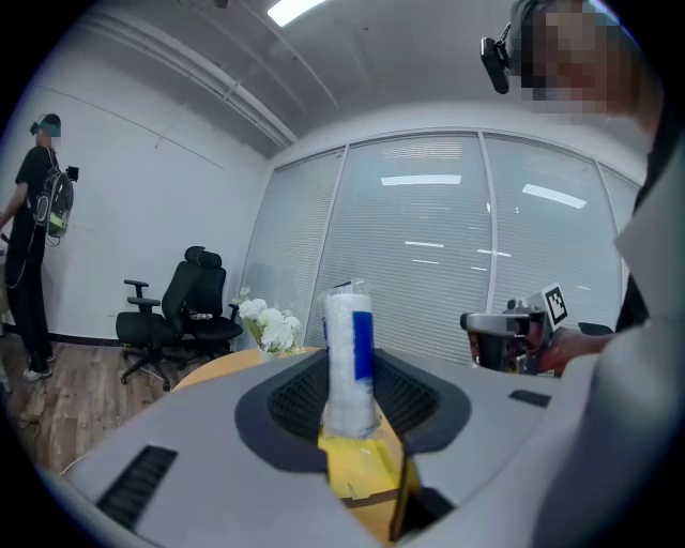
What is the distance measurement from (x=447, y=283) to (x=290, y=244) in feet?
4.089

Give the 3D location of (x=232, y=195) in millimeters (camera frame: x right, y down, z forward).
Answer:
(-1375, -959, 1644)

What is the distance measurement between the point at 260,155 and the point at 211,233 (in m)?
1.286

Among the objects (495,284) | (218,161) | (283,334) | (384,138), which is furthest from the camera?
(218,161)

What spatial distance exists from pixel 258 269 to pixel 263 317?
1445mm

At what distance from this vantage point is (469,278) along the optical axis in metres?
0.746

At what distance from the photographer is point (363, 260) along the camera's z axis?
1.055 metres

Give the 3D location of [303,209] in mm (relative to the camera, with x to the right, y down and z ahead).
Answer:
(-377, -586, 1398)

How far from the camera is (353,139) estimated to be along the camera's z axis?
1244mm

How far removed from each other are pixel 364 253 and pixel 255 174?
1.958 metres

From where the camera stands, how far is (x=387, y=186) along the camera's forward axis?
1053mm

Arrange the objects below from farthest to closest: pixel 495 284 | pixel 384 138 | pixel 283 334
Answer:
pixel 384 138 → pixel 495 284 → pixel 283 334

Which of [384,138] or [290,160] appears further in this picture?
[290,160]

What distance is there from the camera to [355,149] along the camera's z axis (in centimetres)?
125.0

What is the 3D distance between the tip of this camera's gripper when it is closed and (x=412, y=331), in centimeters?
87.0

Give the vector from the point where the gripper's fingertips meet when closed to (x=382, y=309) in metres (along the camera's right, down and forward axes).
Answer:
(0.221, 0.168, 0.837)

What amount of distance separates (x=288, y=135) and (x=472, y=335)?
244.4cm

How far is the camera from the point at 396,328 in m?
0.890

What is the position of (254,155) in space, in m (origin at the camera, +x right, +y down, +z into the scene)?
(-1.231, -1.603, 1.747)

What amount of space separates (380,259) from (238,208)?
1.877 meters

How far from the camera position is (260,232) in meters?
1.665

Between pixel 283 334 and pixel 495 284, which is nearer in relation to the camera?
pixel 283 334

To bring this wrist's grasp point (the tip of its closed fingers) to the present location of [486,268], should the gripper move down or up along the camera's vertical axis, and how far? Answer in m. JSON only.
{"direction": "up", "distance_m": 0.080}

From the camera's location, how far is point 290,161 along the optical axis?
5.332 feet

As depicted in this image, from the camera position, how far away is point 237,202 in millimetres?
1712

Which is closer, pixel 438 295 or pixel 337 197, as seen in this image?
pixel 438 295

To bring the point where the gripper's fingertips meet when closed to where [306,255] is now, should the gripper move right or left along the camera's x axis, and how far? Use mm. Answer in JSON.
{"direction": "left", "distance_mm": 315}
